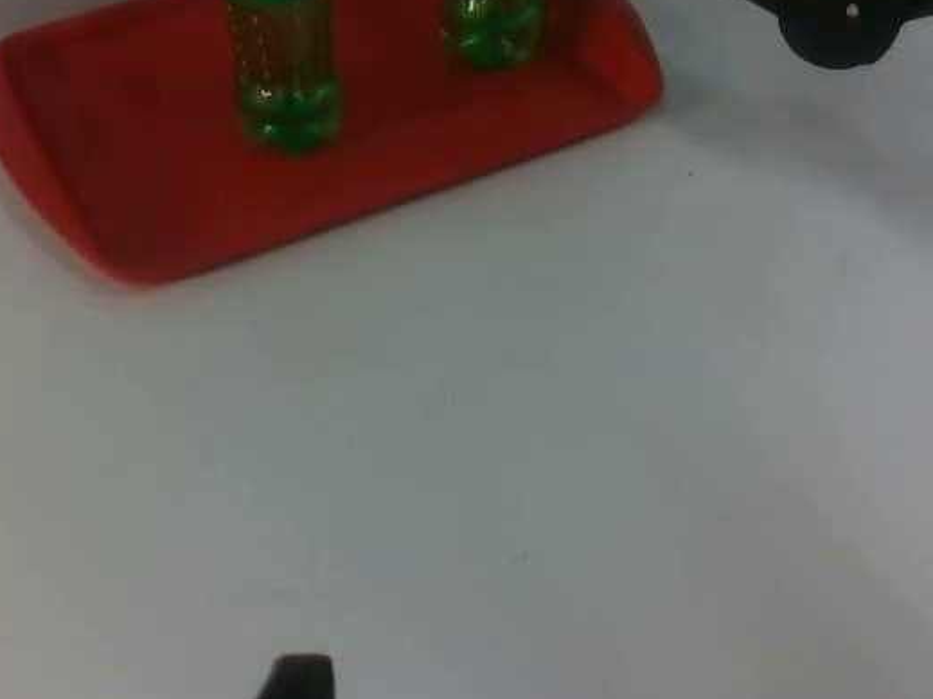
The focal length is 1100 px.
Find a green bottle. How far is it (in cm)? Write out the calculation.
Pixel: (279, 11)
Edges: (236, 66), (331, 58)
Size in the image = sqrt((331 - 236)**2 + (66 - 58)**2) = 95 px
Physical size ~ 5.2 cm
Depth = focal length * physical size / size in the image = 1100 * 5.2 / 95 = 60.2 cm
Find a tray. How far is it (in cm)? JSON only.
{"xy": [108, 108], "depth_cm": 66.6}
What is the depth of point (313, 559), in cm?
46.4
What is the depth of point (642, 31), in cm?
66.6
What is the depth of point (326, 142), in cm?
63.7
